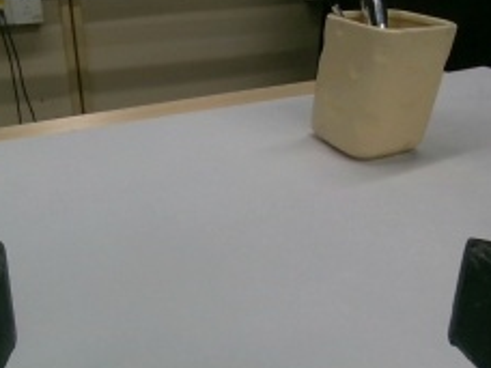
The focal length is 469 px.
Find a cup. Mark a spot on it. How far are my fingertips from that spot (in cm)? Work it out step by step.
Where the fingertips would meet: pixel (225, 259), depth: about 11.4 cm
Cup: pixel (380, 84), depth: about 36.3 cm
Ahead = object depth - fingertip depth = 36.3 - 11.4 = 24.9 cm
Right of the fingertips: about 14.2 cm
Down from the fingertips: about -12.0 cm
Total distance = sqrt(ahead^2 + right^2 + down^2) = sqrt(24.9^2 + 14.2^2 + (-12.0)^2) = 31.1 cm
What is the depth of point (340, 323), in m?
0.245
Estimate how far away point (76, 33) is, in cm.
144.1
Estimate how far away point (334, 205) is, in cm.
34.4
